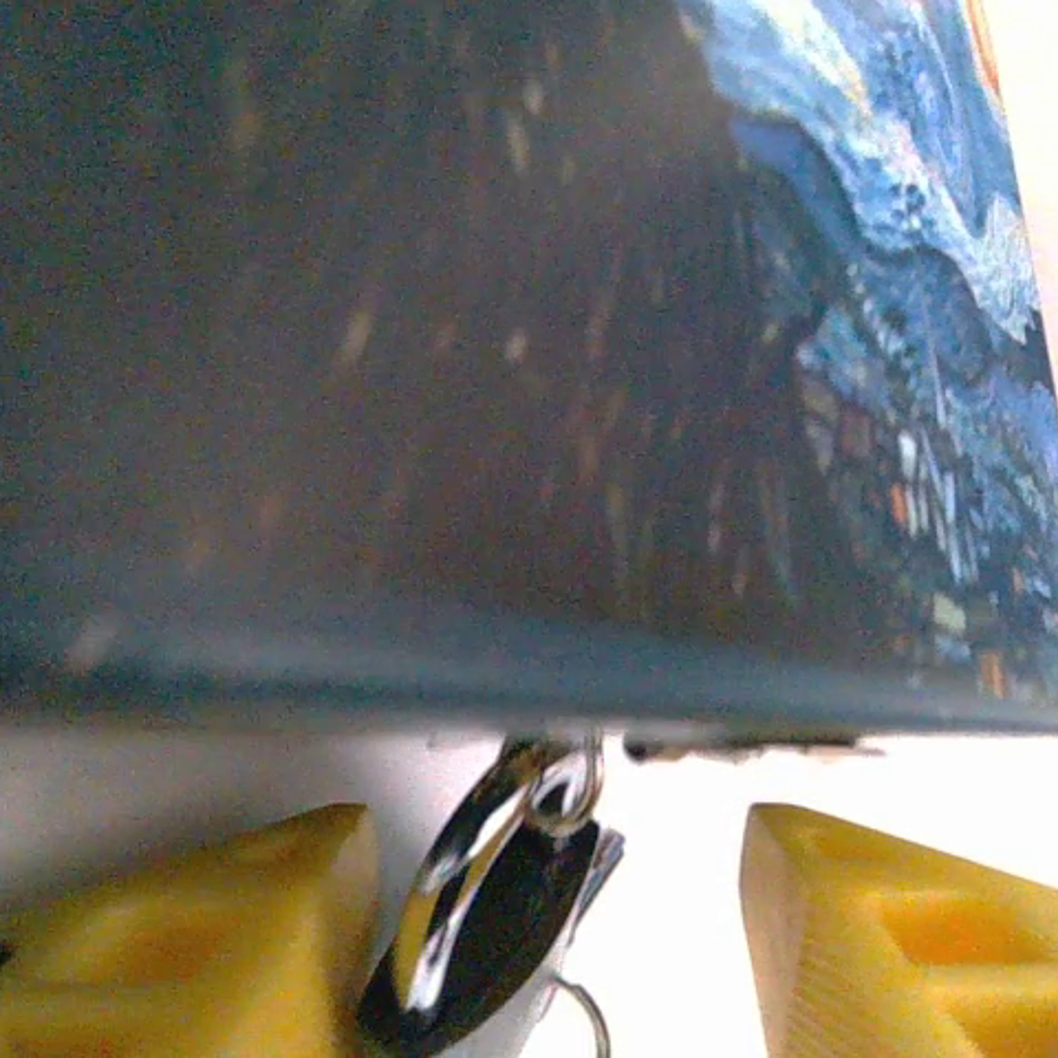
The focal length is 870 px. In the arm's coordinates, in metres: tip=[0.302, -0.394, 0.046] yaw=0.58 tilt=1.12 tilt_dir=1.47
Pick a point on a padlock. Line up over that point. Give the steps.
Padlock: at (492, 937)
Where the gripper would land: (555, 850)
Error right in the picture ≈ -0.007 m
Error up in the picture ≈ -0.009 m
Picture right, in the arm's axes = (cos(yaw), sin(yaw)) = (cos(0.58), sin(0.58)) = (0.836, 0.548)
Picture up, in the arm's axes = (-sin(yaw), cos(yaw)) = (-0.548, 0.836)
Move = error right × picture right + error up × picture up = -0.007 × (0.836, 0.548) + (-0.009) × (-0.548, 0.836) = (-0.001, -0.011) m
New position = tip + move = (0.302, -0.394) + (-0.001, -0.011) = (0.301, -0.405) m
Length of the move = √((-0.001)² + (-0.011)²) = 0.011 m
Lined up already (within 0.02 m)? 0.011 < 0.02, so yes
